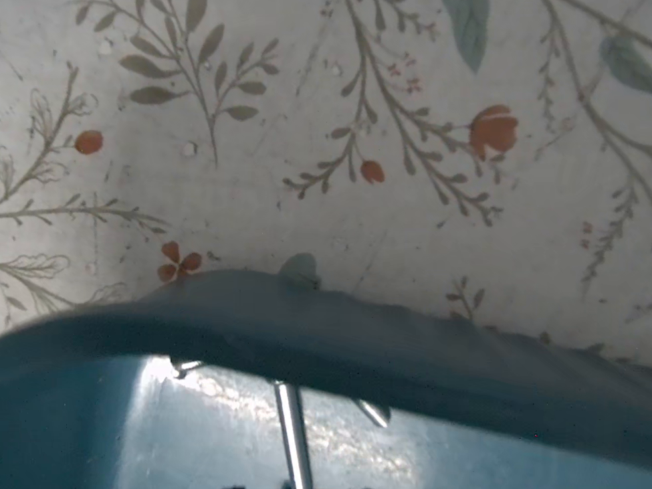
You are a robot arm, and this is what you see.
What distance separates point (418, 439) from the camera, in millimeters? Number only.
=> 129
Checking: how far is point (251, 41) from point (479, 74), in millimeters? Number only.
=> 57
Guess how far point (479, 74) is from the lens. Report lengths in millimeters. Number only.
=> 113
